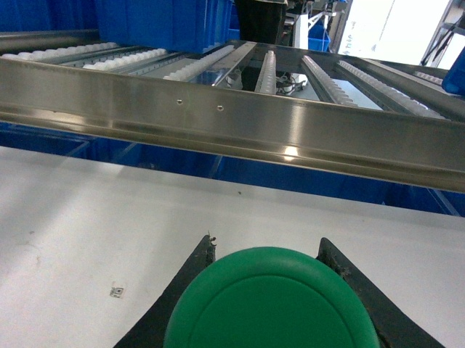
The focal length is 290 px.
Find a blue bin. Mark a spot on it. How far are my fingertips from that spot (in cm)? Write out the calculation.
Where the fingertips would meet: pixel (263, 245), depth ≈ 10.1 cm
Blue bin: pixel (191, 25), depth ≈ 80.7 cm
Ahead = object depth - fingertip depth = 80.7 - 10.1 = 70.6 cm
Right of the fingertips ≈ -13.8 cm
Down from the fingertips ≈ -45.5 cm
Distance = √(ahead² + right² + down²) = √(70.6² + (-13.8)² + (-45.5)²) = 85.1 cm
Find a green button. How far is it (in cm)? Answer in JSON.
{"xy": [267, 297], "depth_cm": 6.2}
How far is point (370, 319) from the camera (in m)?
0.065
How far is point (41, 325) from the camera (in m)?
0.296
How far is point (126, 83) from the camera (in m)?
0.386
